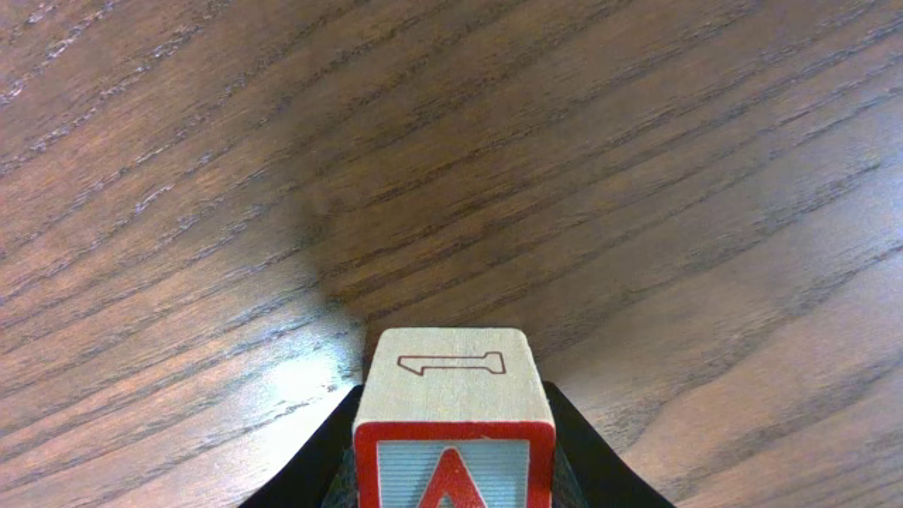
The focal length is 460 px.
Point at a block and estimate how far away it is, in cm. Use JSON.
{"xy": [453, 422], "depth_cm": 6.7}
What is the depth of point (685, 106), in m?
0.081
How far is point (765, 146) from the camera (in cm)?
8.4
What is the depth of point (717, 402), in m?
0.100
